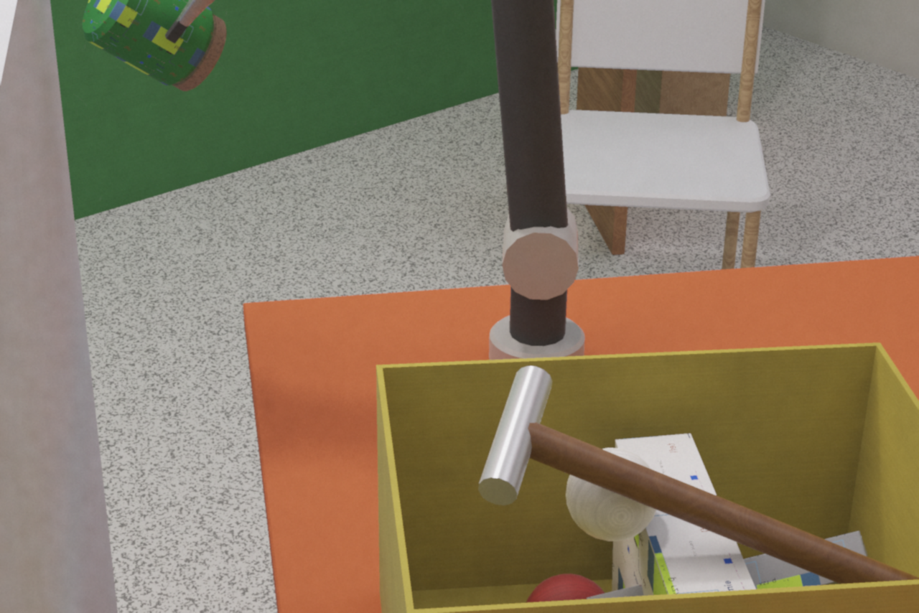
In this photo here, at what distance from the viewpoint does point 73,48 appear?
388.9 cm

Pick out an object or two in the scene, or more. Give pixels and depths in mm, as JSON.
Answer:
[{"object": "jar", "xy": [148, 42], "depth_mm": 1518}]

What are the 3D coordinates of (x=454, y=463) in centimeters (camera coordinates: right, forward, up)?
(-0.4, 131.8, -12.5)

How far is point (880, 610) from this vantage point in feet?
3.444

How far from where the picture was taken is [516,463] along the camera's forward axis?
3.640 feet

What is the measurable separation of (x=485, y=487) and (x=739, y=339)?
715 mm

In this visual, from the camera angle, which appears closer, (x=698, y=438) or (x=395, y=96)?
(x=698, y=438)

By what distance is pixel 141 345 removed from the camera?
3.536 metres

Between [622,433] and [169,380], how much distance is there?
2.215m

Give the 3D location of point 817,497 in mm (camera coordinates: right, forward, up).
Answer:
(297, 1373, -158)

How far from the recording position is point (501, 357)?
1673 millimetres

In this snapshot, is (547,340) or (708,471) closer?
(708,471)

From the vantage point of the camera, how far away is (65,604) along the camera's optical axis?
134.8 cm

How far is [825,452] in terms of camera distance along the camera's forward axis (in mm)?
1352

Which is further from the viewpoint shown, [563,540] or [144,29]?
[144,29]

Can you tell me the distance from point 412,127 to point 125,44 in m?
3.120

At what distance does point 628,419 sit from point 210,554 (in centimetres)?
171.7

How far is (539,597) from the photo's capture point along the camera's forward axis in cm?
127.3
